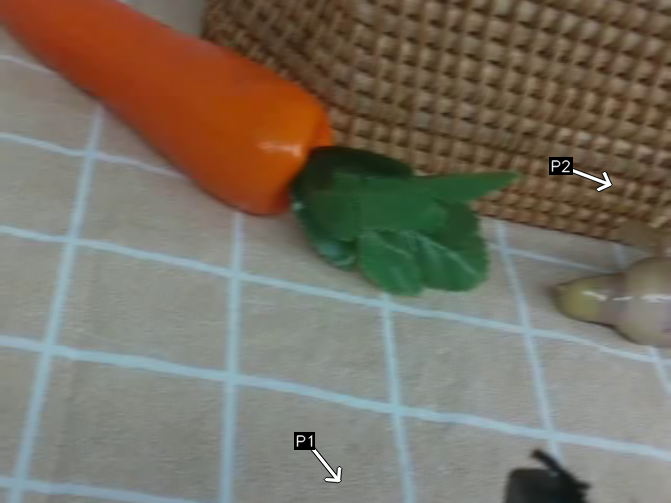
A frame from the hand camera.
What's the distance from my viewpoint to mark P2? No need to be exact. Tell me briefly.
Estimated at 327 millimeters.
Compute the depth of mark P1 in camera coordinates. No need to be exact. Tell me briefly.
Somewhere near 246 millimeters.
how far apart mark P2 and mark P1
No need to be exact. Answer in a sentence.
That's roughly 149 millimeters.
